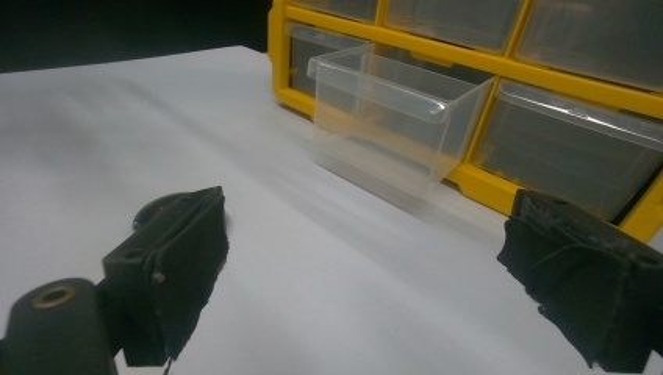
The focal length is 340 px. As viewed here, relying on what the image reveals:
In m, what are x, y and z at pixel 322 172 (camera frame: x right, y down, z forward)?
(-0.008, -0.013, 0.324)

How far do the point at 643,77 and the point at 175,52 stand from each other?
63.3cm

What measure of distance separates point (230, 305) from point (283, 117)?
26.7 cm

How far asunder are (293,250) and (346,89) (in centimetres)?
12.2

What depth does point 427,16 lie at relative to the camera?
0.290 metres

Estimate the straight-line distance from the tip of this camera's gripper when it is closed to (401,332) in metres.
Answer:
0.115

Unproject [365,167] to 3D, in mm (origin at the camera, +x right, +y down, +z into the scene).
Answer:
(29, -16, 288)

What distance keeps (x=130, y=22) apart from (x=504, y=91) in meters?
0.557

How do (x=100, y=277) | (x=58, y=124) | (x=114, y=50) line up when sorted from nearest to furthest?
(x=100, y=277) < (x=58, y=124) < (x=114, y=50)

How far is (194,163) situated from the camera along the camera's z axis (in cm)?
31.5

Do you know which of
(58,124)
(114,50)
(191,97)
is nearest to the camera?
(58,124)

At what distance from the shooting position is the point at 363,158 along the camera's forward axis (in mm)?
283

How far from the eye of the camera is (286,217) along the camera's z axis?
0.265 meters

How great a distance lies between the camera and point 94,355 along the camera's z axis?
0.137 feet

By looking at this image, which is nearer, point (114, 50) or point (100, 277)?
point (100, 277)

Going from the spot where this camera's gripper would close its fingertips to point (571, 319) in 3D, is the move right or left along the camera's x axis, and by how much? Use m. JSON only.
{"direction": "right", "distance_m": 0.041}

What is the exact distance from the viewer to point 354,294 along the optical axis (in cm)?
21.1

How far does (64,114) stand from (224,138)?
0.597 feet

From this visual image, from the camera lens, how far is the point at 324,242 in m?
0.246

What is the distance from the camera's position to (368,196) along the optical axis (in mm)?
300

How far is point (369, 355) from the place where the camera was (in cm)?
18.0

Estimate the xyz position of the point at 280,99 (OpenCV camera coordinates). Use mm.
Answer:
(-64, -111, 432)

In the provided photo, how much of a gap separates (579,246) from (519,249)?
0.017 meters

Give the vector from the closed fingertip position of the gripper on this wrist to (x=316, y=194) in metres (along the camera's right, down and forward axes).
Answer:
(-0.021, 0.000, 0.182)

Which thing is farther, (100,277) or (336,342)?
(100,277)

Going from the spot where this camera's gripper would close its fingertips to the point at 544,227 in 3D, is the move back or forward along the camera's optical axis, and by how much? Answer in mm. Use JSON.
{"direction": "back", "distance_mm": 36}

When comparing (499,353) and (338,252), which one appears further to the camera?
(338,252)
